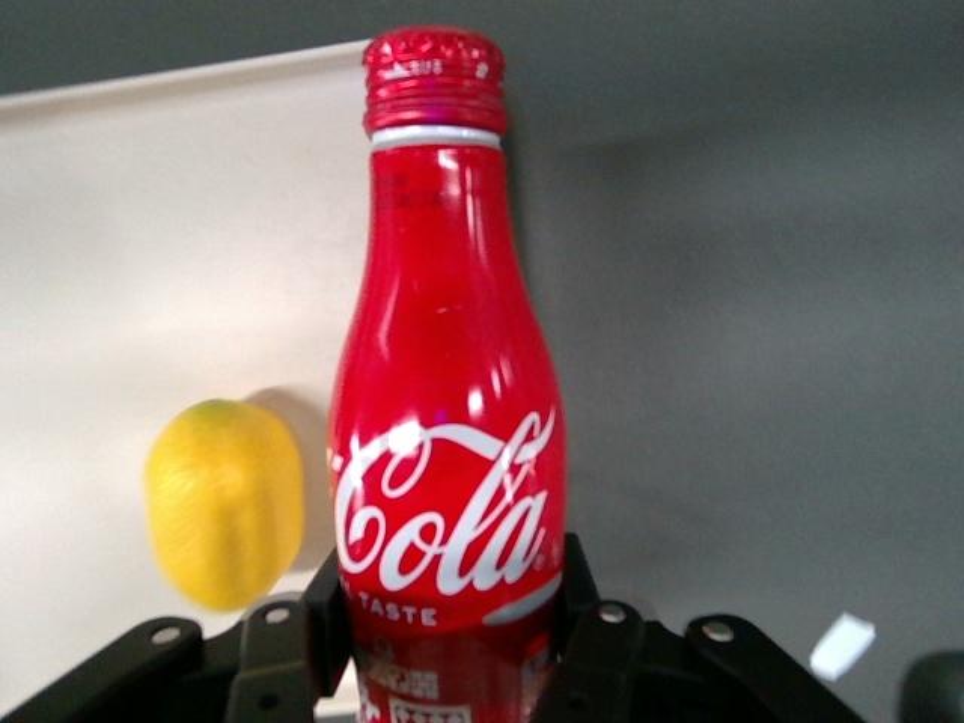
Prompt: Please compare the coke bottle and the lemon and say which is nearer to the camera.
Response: coke bottle

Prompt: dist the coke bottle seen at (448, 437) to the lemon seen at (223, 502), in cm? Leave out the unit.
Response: 12.5

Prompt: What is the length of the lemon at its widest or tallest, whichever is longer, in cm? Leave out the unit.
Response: 7.7

